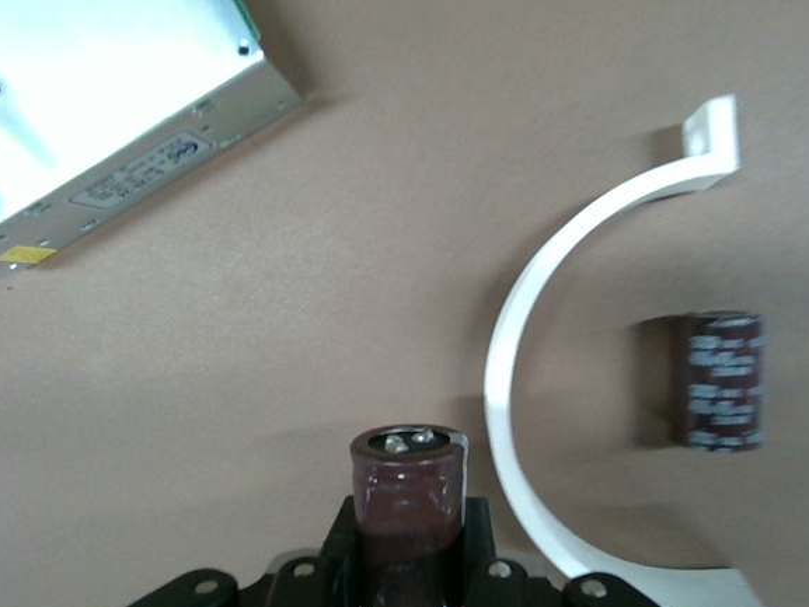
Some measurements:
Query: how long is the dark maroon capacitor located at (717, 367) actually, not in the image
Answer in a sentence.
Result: The real-world length of the dark maroon capacitor located at (717, 367) comes to approximately 0.046 meters.
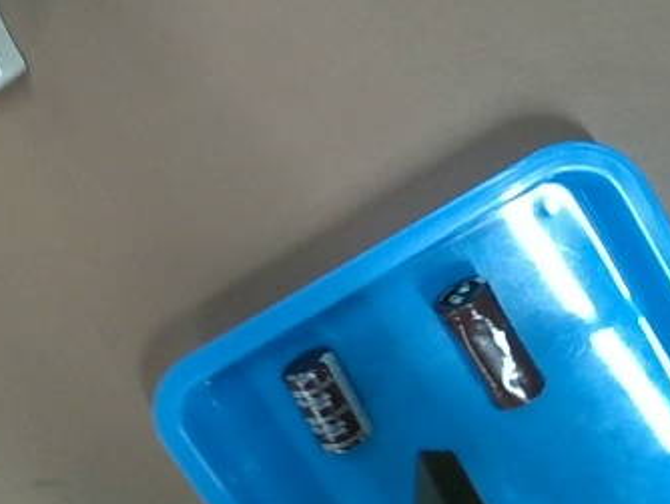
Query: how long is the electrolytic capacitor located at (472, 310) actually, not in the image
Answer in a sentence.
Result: The real-world length of the electrolytic capacitor located at (472, 310) comes to approximately 0.065 meters.
